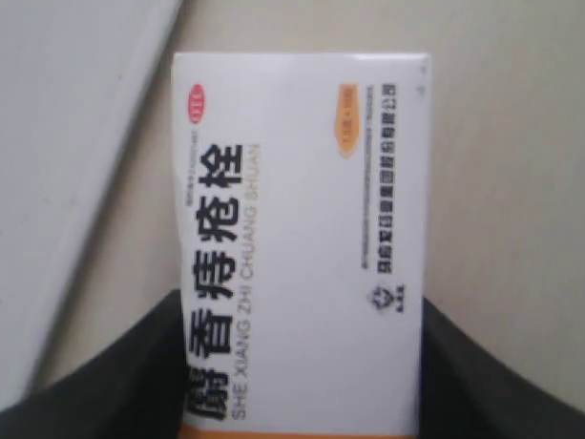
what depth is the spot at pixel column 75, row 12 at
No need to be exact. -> 14 centimeters
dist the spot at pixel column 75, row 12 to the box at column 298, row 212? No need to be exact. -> 11 centimeters
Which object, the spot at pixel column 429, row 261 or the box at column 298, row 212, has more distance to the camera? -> The spot at pixel column 429, row 261
